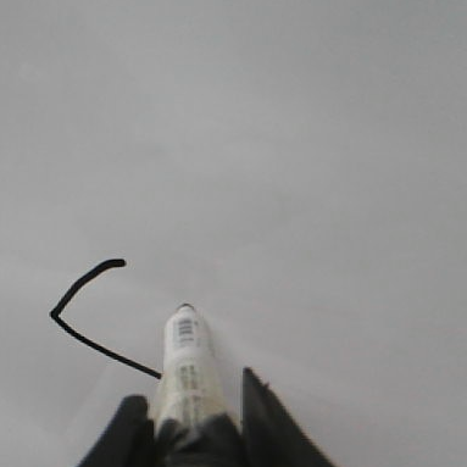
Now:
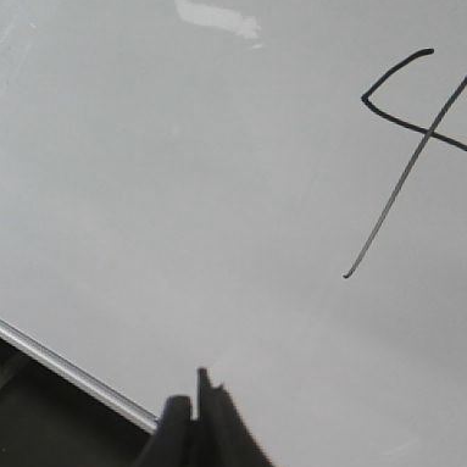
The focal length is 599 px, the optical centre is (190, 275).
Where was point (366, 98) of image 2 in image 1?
[56, 314]
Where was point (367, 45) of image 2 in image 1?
[42, 245]
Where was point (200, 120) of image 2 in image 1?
out of view
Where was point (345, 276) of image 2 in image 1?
out of view
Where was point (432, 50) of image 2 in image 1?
[122, 261]
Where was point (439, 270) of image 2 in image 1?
out of view
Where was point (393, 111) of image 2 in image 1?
[95, 334]
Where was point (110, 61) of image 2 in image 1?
out of view
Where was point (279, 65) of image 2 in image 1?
out of view
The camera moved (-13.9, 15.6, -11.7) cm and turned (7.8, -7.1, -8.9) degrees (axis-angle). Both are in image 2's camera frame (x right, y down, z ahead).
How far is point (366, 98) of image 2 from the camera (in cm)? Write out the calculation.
In image 1: (56, 314)
Lens distortion: small
Without the rotation = (56, 314) rotated by (-7.8, 7.1, 8.9) degrees = (120, 380)
Parallax in y = 380 - 98 = 282 px
Pixels from centre = 380 - 275 = 105 px
Depth = (focal length * move down - pixels from centre * move ahead) / parallax = (599 * 15.6 - 105 * (-11.7)) / 282 = (9344.4 - (-1228.5)) / 282 = 10572.9 / 282 = 37.5 cm
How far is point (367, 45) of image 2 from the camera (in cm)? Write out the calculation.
In image 1: (42, 245)
Lens distortion: small
Without the rotation = (42, 245) rotated by (-7.8, 7.1, 8.9) degrees = (119, 310)
Parallax in y = 310 - 45 = 265 px
Pixels from centre = 310 - 275 = 35 px
Depth = (focal length * move down - pixels from centre * move ahead) / parallax = (599 * 15.6 - 35 * (-11.7)) / 265 = (9344.4 - (-409.5)) / 265 = 9753.9 / 265 = 36.8 cm
